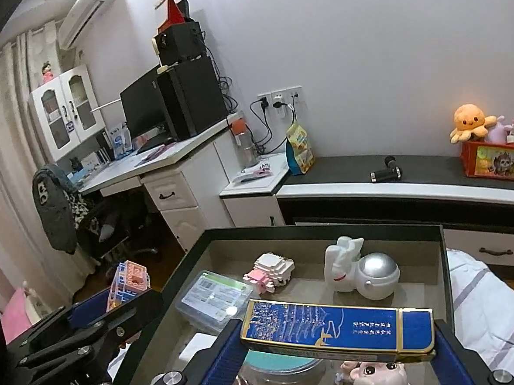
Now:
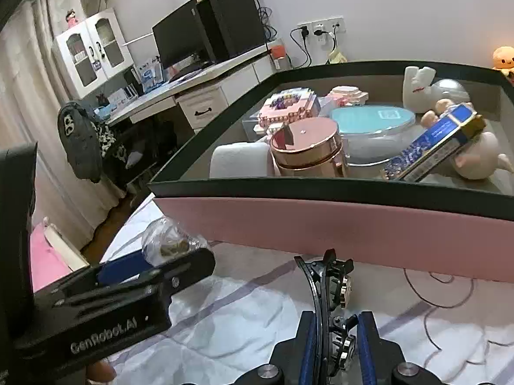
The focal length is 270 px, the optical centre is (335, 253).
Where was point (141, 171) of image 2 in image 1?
[114, 245]
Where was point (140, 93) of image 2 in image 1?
[111, 158]
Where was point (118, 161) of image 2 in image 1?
[91, 234]
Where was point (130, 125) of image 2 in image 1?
[101, 197]
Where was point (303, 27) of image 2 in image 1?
[263, 99]
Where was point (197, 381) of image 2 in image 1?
out of view
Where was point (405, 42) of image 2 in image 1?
[364, 110]
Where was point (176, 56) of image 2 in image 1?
[144, 123]
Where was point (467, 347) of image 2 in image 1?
out of view
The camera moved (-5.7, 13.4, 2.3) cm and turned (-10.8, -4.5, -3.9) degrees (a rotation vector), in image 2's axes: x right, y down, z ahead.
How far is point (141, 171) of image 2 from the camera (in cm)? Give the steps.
Match in image 1: (114, 245)
Lens distortion: too large to triangulate
Depth by eye ≈ 137.9 cm
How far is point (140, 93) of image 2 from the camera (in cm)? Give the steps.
Match in image 1: (111, 158)
Lens distortion: too large to triangulate
Depth by eye ≈ 151.2 cm
